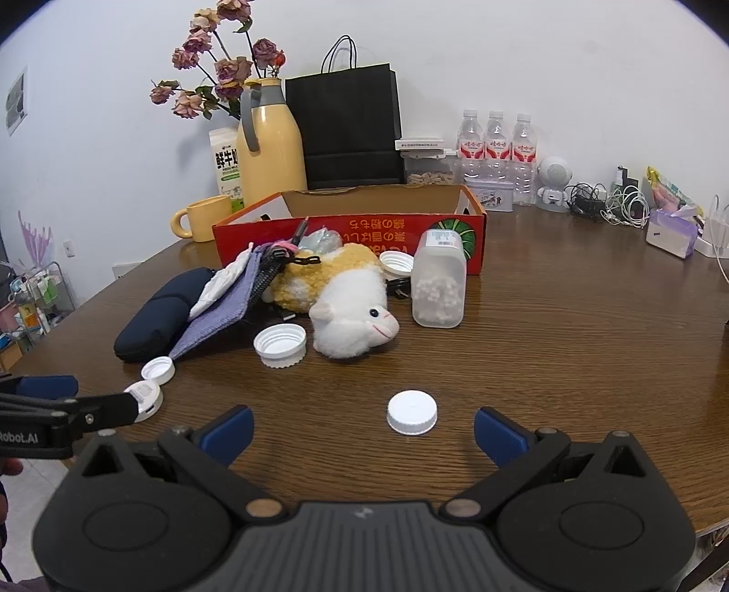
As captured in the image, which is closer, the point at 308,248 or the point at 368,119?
the point at 308,248

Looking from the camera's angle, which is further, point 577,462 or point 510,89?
point 510,89

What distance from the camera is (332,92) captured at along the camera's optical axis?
23.82 inches

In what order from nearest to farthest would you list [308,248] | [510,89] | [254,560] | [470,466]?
[254,560] < [470,466] < [308,248] < [510,89]

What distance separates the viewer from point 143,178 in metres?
0.905

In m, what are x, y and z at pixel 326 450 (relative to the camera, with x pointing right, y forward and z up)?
(-0.022, 0.182, -0.069)

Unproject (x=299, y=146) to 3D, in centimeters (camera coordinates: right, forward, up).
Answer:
(-13.3, 60.4, 36.6)

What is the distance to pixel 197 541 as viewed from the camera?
0.140ft

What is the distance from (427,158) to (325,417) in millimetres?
599

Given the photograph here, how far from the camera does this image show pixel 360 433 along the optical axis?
0.192 meters

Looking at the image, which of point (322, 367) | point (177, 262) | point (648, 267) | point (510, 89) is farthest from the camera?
point (510, 89)

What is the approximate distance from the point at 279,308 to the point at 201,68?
33.42 inches

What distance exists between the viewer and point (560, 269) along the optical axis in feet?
1.229

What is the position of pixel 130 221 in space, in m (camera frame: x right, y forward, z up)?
(-0.886, 1.007, 0.404)

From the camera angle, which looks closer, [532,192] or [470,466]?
[470,466]

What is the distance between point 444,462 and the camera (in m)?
0.169

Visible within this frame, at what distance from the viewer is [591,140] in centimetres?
60.0

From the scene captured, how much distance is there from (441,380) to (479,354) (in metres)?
0.043

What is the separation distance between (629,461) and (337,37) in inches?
36.58

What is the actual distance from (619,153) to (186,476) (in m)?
0.984

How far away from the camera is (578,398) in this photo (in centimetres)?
19.4

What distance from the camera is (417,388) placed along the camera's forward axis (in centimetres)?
22.1

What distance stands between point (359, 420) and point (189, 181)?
3.344 ft
